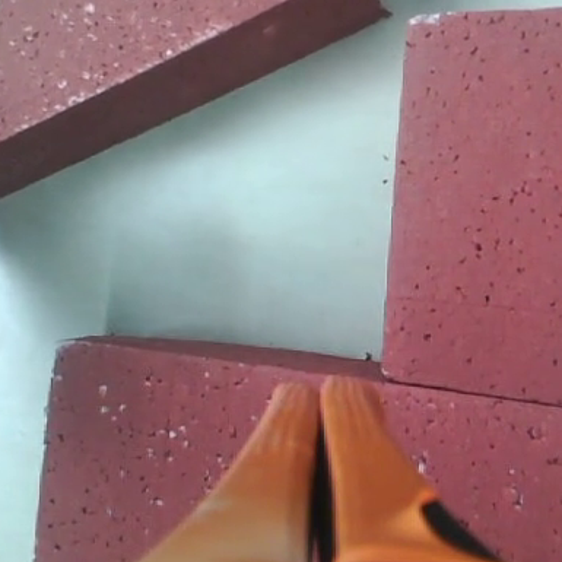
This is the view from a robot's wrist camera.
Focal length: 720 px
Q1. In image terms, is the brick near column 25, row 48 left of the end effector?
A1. yes

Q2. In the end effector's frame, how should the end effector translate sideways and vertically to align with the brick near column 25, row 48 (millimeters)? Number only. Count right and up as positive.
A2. [-115, 44]

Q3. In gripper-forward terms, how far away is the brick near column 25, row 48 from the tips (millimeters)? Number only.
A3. 192

